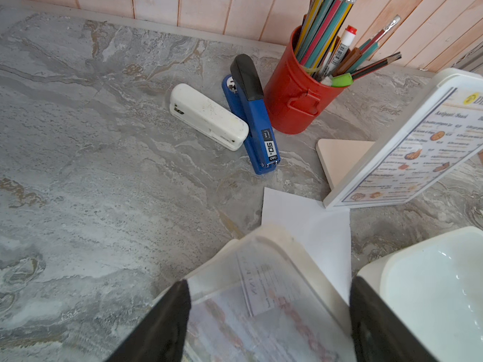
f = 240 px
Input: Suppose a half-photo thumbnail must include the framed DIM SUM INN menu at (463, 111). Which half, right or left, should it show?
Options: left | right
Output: right
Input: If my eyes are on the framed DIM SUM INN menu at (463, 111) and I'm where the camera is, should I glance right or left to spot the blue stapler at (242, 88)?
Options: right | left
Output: left
